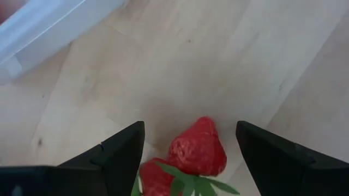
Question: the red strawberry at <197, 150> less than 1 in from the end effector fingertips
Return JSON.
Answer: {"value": true}

